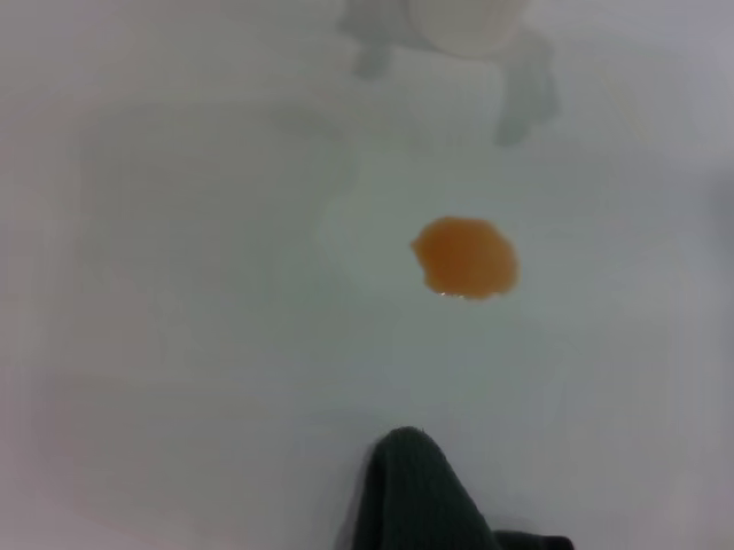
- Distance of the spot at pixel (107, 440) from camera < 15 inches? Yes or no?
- yes
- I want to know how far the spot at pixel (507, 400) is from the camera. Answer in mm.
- The spot at pixel (507, 400) sits about 244 millimeters away.
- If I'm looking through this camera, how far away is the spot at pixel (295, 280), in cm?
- 25.2 centimeters from the camera.
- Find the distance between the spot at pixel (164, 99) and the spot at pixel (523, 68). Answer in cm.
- Just about 16.4 centimeters.
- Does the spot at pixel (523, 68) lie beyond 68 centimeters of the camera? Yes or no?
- no
